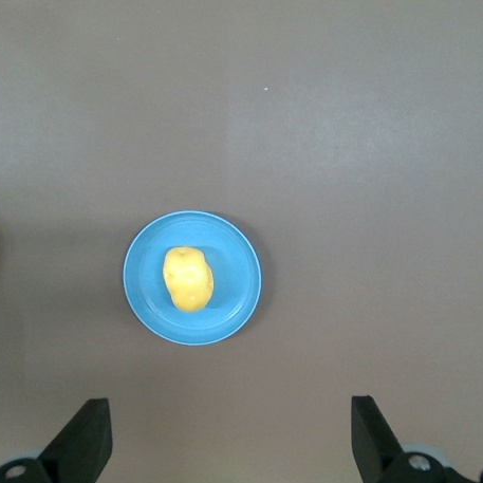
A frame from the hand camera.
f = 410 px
- Determine if the plate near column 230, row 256 is positioned left of the end effector. Answer yes or no.
- yes
- on the wrist cam picture how far up or down is the plate from where the fingers aim
Measure in m.
- up by 0.008 m
- Robot, how far forward along the tool axis is the plate from your fingertips (m)?
- 0.434 m
